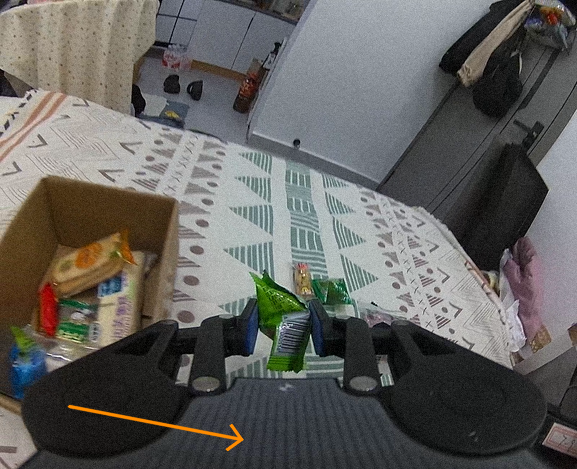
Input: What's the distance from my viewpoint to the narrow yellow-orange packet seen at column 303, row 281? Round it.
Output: 35 cm
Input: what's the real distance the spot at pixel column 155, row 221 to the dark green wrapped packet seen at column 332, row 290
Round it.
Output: 22 cm
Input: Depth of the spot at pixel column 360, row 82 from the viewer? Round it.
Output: 122 cm
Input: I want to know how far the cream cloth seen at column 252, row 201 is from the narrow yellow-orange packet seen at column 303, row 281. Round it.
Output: 17 cm
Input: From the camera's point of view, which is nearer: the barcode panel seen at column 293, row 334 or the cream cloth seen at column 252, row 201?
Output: the barcode panel
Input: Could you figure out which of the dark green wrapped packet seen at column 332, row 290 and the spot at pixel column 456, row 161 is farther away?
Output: the spot at pixel column 456, row 161
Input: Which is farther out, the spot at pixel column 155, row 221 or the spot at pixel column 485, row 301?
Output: the spot at pixel column 485, row 301
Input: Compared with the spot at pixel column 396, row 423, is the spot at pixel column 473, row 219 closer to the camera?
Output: no
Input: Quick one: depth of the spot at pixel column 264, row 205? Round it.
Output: 44 cm
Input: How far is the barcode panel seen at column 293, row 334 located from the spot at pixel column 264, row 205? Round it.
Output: 33 cm
